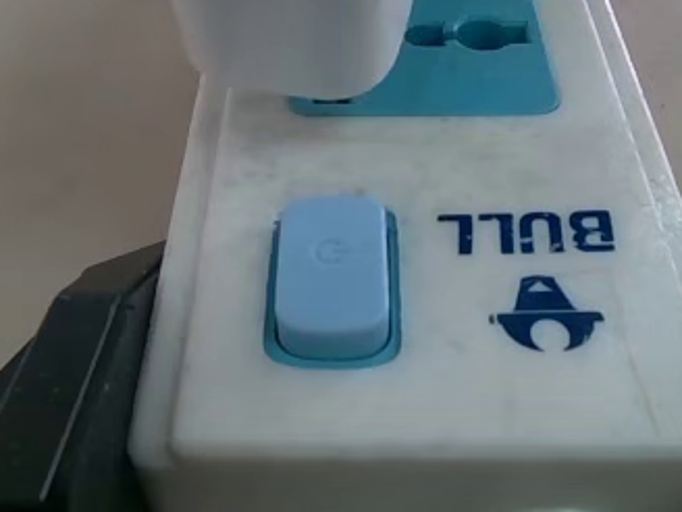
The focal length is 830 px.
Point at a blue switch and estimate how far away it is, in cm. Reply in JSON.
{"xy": [331, 246], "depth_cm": 8.3}
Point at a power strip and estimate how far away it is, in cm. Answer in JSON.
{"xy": [516, 438], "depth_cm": 7.2}
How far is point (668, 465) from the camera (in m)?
0.071
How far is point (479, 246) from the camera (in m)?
0.087
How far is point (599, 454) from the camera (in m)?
0.071
